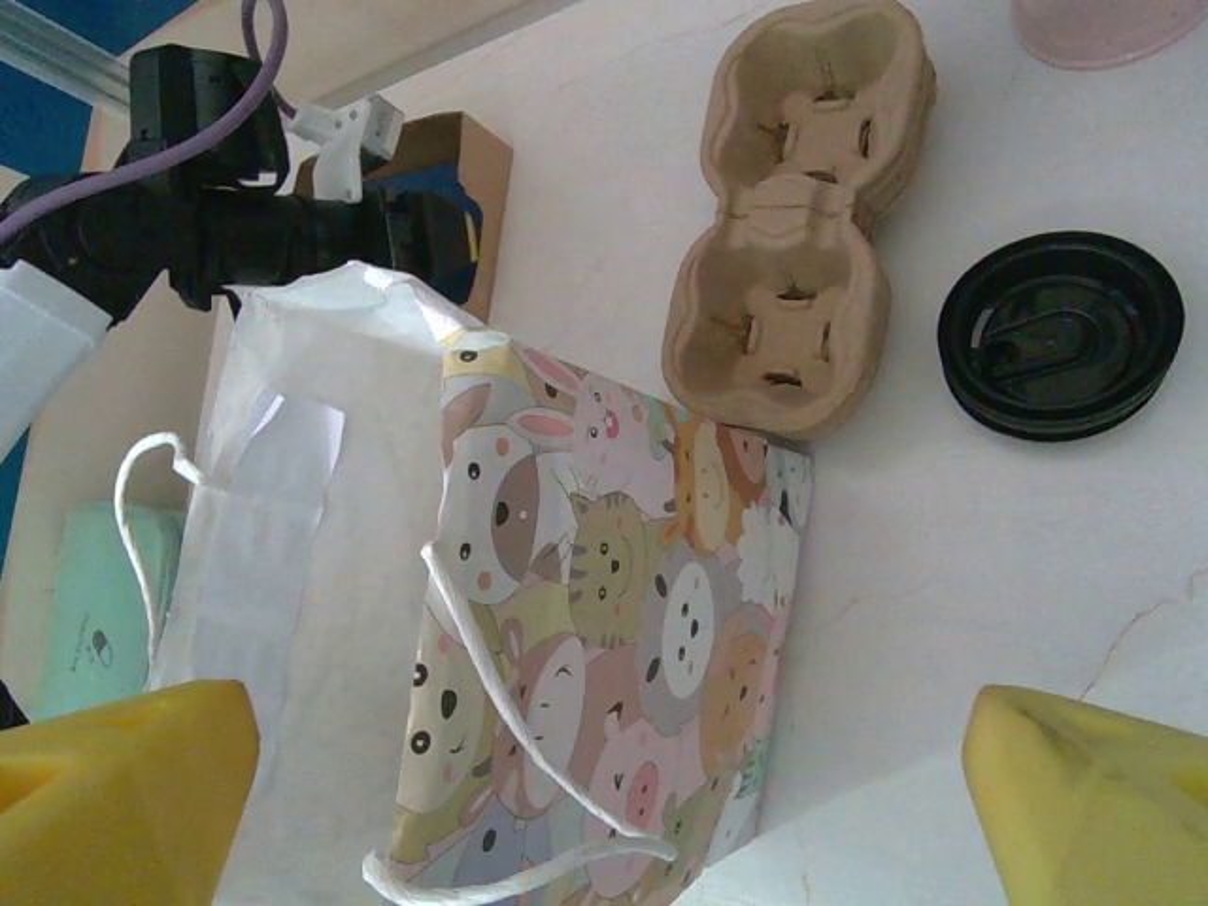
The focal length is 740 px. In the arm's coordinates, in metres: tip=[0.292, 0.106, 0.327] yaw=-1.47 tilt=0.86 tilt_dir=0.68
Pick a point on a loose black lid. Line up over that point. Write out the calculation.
Loose black lid: pixel (1057, 338)
Where the gripper would land: (966, 647)
Offset right in the image ≈ 0.054 m
Offset up in the image ≈ 0.135 m
Image right, in the arm's axes = (cos(yaw), sin(yaw)) = (cos(-1.47), sin(-1.47)) = (0.101, -0.995)
Image up, in the arm's axes = (-sin(yaw), cos(yaw)) = (0.995, 0.101)
Move = offset right × image right + offset up × image up = 0.054 × (0.101, -0.995) + 0.135 × (0.995, 0.101) = (0.140, -0.040) m
Target = tip + move = (0.292, 0.106) + (0.140, -0.040) = (0.432, 0.066) m
Length of the move = √(0.140² + (-0.040)²) = 0.146 m
Lined up to begin with (within 0.02 m)? 0.146 ≥ 0.02, so no
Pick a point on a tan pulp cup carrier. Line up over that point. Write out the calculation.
Tan pulp cup carrier: pixel (793, 210)
Where the gripper would land: (966, 647)
Offset right in the image ≈ -0.047 m
Offset up in the image ≈ 0.206 m
Image right, in the arm's axes = (cos(yaw), sin(yaw)) = (cos(-1.47), sin(-1.47)) = (0.101, -0.995)
Image up, in the arm's axes = (-sin(yaw), cos(yaw)) = (0.995, 0.101)
Move = offset right × image right + offset up × image up = -0.047 × (0.101, -0.995) + 0.206 × (0.995, 0.101) = (0.200, 0.068) m
Target = tip + move = (0.292, 0.106) + (0.200, 0.068) = (0.492, 0.174) m
Length of the move = √(0.200² + 0.068²) = 0.211 m
Lined up to begin with (within 0.02 m)? 0.211 ≥ 0.02, so no
